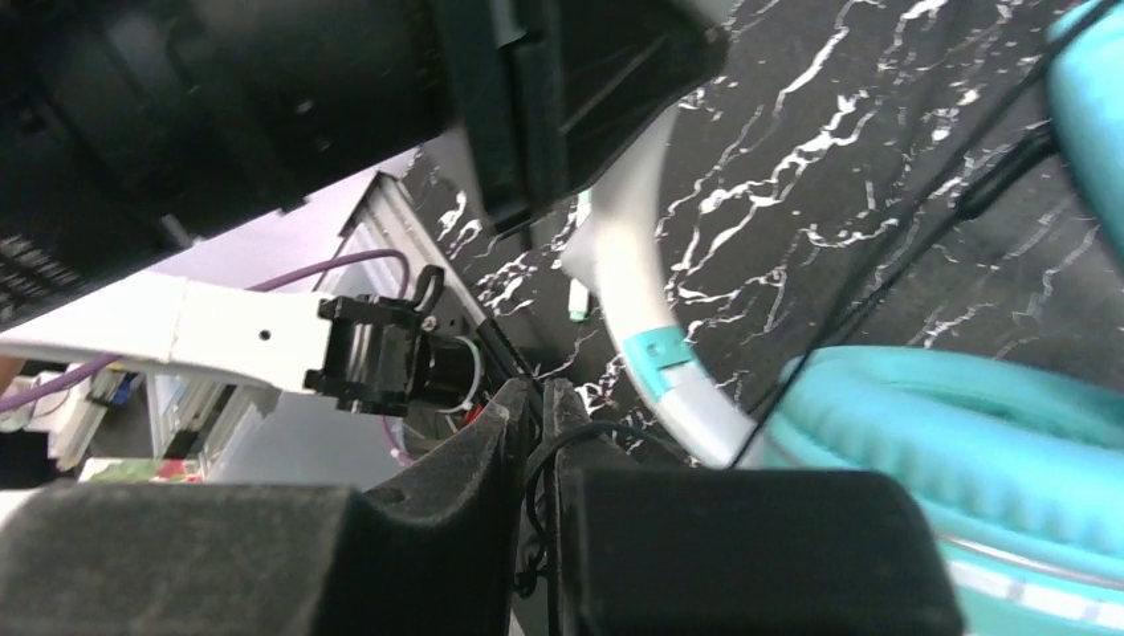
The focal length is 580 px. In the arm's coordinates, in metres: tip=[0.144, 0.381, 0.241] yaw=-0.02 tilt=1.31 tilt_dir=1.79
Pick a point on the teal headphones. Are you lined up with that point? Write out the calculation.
Teal headphones: pixel (997, 436)
Where the gripper would land, going straight down: (814, 459)
Error right in the picture: about 0.093 m
Error up in the picture: about -0.018 m (as if seen from straight overhead; perspective puts the point's pixel above the landing spot)
Picture right, in the arm's axes = (cos(yaw), sin(yaw)) = (cos(-0.02), sin(-0.02)) = (1.000, -0.020)
Picture up, in the arm's axes = (-sin(yaw), cos(yaw)) = (0.020, 1.000)
Move = error right * picture right + error up * picture up = 0.093 * (1.000, -0.020) + (-0.018) * (0.020, 1.000) = (0.093, -0.020) m
Goal = tip + move = (0.144, 0.381) + (0.093, -0.020) = (0.237, 0.361) m
Length of the move = sqrt(0.093^2 + (-0.020)^2) = 0.095 m
Lined up (within 0.02 m)? 0.095 >= 0.02, so no
